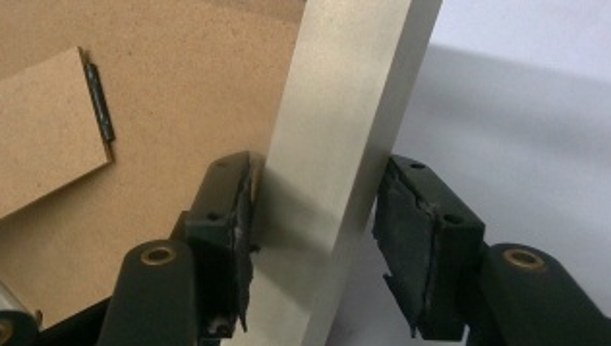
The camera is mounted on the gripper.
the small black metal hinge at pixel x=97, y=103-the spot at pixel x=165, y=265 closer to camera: spot at pixel x=165, y=265
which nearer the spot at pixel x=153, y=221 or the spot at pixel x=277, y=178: spot at pixel x=277, y=178
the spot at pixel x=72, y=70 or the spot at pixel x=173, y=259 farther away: spot at pixel x=72, y=70
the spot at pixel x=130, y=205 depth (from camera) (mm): 146
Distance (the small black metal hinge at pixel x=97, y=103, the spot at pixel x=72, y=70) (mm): 18
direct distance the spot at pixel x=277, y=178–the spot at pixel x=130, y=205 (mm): 78
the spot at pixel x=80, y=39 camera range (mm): 159
